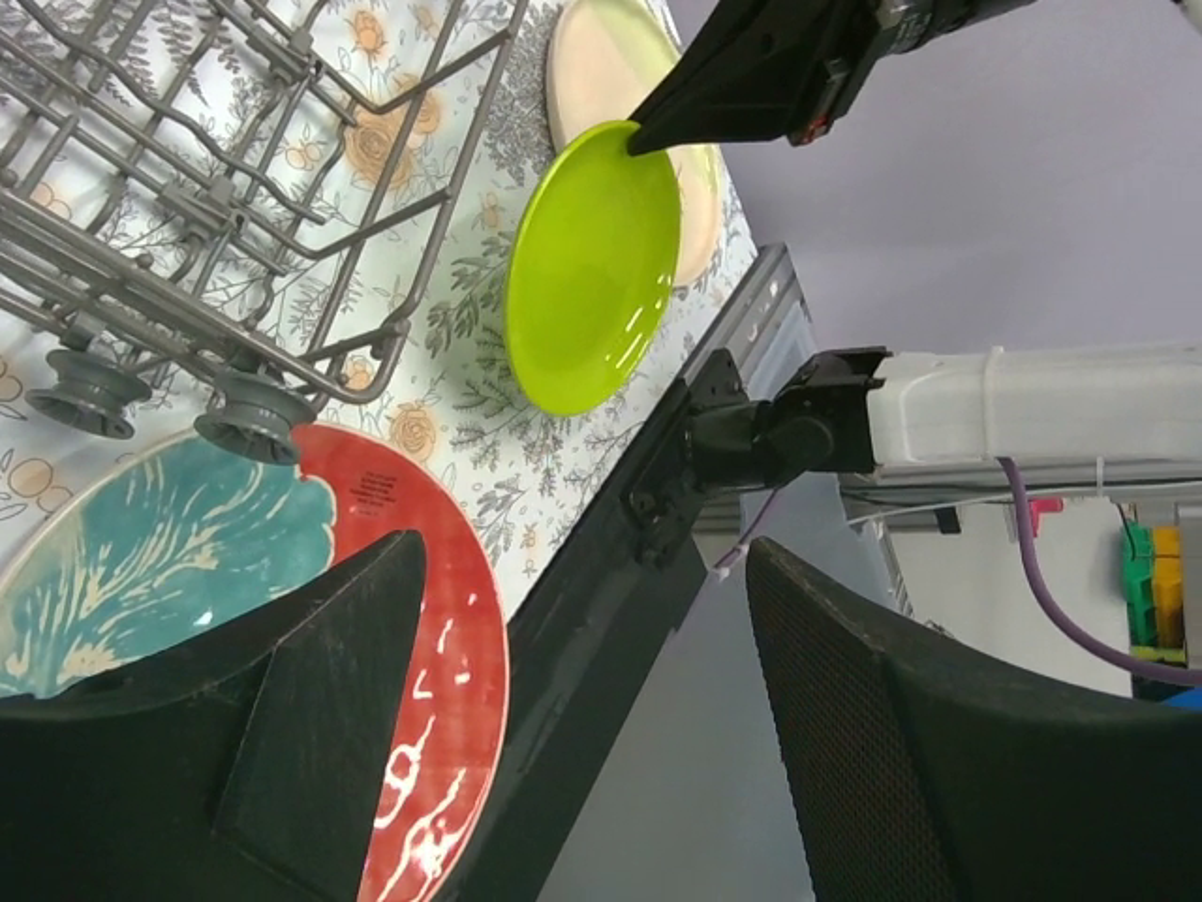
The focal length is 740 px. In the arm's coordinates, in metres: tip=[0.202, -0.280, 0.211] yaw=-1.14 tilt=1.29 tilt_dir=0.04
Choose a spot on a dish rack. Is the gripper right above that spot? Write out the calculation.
Dish rack: pixel (126, 320)
Going straight down, the gripper lands at: (175, 574)
Offset right in the image ≈ -0.044 m
Offset up in the image ≈ 0.067 m
Image right, in the arm's axes = (cos(yaw), sin(yaw)) = (cos(-1.14), sin(-1.14)) = (0.418, -0.909)
Image up, in the arm's axes = (-sin(yaw), cos(yaw)) = (0.909, 0.418)
Move = offset right × image right + offset up × image up = -0.044 × (0.418, -0.909) + 0.067 × (0.909, 0.418) = (0.043, 0.068) m
Goal = tip + move = (0.202, -0.280) + (0.043, 0.068) = (0.245, -0.212) m
Length of the move = √(0.043² + 0.068²) = 0.080 m
Lined up (within 0.02 m)? 0.080 ≥ 0.02, so no
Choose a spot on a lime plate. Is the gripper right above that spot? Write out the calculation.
Lime plate: pixel (598, 233)
Going straight down, the gripper lands at: (175, 574)
Offset right in the image ≈ 0.167 m
Offset up in the image ≈ 0.185 m
Image right, in the arm's axes = (cos(yaw), sin(yaw)) = (cos(-1.14), sin(-1.14)) = (0.418, -0.909)
Image up, in the arm's axes = (-sin(yaw), cos(yaw)) = (0.909, 0.418)
Move = offset right × image right + offset up × image up = 0.167 × (0.418, -0.909) + 0.185 × (0.909, 0.418) = (0.238, -0.074) m
Goal = tip + move = (0.202, -0.280) + (0.238, -0.074) = (0.440, -0.354) m
Length of the move = √(0.238² + (-0.074)²) = 0.249 m
Lined up (within 0.02 m)? 0.249 ≥ 0.02, so no
